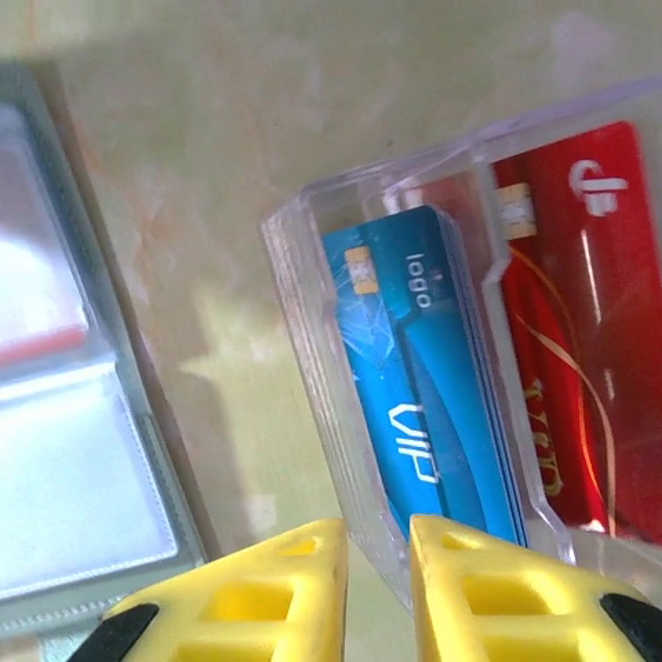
Which sideways direction, as seen in the image, moves the gripper toward the red credit card at 593,346? Answer: Right
If the robot picked up the red credit card at 593,346, which horizontal direction would it need to carry it to reach the blue credit card at 421,373? Answer: Left
gripper needs to close in on the blue credit card at 421,373 — up or down in the frame? Answer: Up
